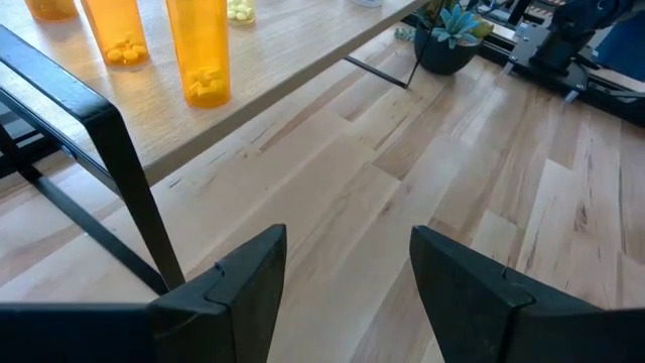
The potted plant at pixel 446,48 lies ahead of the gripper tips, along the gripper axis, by 40.3 cm.
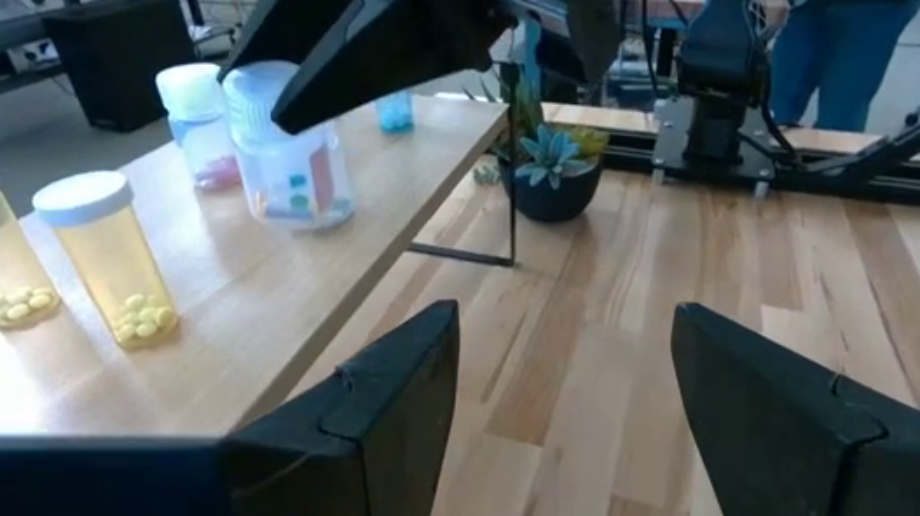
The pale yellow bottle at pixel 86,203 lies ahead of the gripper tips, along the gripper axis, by 7.7 cm.
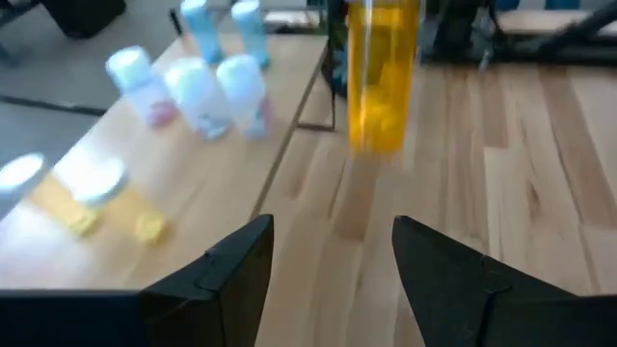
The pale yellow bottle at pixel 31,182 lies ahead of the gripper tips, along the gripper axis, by 7.9 cm.
